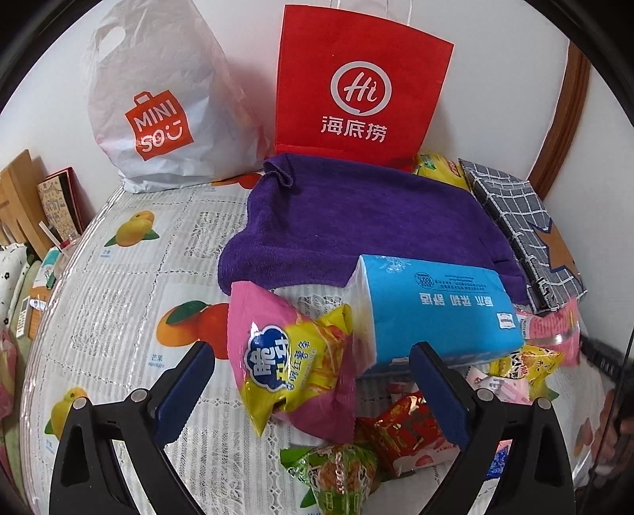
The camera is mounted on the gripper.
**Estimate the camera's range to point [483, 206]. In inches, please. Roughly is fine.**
Point [483, 206] sits about 13 in away.

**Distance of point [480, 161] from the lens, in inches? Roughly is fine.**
Close to 17 in.

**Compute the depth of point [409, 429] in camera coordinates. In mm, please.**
Close to 121 mm.

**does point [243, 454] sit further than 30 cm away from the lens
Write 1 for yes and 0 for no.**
0

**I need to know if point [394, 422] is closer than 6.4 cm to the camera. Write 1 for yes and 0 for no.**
0

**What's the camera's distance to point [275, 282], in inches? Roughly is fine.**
9 in, roughly.

